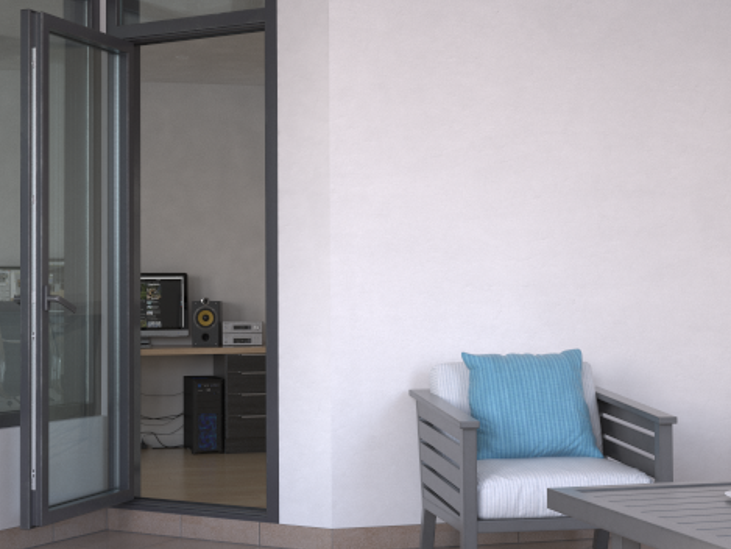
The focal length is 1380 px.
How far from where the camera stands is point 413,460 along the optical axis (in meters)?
5.64

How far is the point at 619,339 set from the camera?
5900 mm

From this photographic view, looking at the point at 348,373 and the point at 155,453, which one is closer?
the point at 348,373

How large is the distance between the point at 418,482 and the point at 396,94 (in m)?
1.58

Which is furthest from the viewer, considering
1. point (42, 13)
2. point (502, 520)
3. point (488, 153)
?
point (488, 153)

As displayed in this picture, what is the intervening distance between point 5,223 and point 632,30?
9.08 ft

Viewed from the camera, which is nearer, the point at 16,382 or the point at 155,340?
the point at 16,382

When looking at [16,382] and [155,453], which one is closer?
[16,382]

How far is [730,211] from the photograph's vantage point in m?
6.05

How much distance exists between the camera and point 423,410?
214 inches

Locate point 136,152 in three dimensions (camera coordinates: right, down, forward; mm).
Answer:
(-1035, -553, 6210)

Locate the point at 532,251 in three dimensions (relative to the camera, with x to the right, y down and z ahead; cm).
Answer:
(70, -10, 579)

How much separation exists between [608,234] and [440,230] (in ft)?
2.48

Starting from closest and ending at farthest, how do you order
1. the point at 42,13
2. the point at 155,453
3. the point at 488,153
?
the point at 42,13
the point at 488,153
the point at 155,453

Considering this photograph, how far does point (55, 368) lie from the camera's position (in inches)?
217

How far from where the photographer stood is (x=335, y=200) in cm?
556

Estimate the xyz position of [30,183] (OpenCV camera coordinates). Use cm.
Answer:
(-130, -35, 535)

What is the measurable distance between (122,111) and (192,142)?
4279 millimetres

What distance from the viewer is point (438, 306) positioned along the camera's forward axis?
568 centimetres

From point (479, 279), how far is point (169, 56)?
4081 mm

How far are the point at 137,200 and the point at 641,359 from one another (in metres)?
2.33

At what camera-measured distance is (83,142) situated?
18.8 ft

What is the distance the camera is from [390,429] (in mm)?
5616
